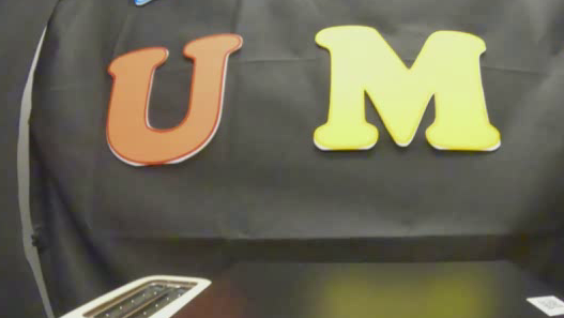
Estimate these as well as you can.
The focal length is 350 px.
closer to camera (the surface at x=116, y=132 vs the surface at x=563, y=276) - the surface at x=563, y=276
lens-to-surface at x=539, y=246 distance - 49.5 cm
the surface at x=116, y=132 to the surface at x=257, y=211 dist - 37.6 cm
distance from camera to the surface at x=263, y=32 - 68.6 cm
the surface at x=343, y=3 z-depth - 68.4 cm
